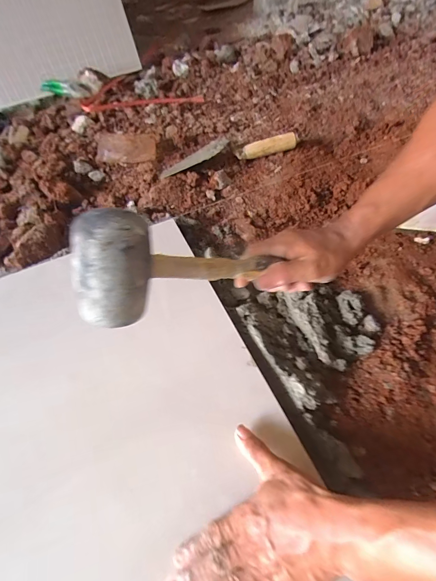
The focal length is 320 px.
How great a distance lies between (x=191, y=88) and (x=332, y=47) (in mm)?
470

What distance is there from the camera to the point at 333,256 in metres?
0.331

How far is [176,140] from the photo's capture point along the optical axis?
751 millimetres

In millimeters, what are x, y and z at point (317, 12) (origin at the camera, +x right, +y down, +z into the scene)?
(385, -1082, 1236)

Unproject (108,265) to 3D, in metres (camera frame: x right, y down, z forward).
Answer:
(-0.079, -0.018, 0.229)

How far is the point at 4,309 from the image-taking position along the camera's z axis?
0.457 meters

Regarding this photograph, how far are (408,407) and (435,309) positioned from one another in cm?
16.7

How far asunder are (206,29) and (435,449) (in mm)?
1570

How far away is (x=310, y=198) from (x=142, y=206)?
13.31 inches

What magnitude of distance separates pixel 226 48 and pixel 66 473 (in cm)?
127.1

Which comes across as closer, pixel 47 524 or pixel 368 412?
pixel 47 524

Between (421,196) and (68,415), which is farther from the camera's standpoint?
(68,415)

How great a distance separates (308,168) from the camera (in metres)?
0.672

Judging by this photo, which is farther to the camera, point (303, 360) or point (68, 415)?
point (303, 360)

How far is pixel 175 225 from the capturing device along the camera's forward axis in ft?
1.868

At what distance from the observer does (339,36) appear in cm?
103.9

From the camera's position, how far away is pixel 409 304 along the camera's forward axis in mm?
477

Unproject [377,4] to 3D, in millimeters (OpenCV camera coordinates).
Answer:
(623, -1119, 1242)

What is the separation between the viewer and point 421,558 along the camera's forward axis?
210 millimetres

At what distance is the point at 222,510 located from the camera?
315mm

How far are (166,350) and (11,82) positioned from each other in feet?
3.165

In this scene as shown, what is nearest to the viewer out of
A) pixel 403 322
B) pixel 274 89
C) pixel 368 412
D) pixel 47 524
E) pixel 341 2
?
pixel 47 524

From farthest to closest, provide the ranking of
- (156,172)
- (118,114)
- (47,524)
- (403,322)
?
(118,114) > (156,172) > (403,322) > (47,524)
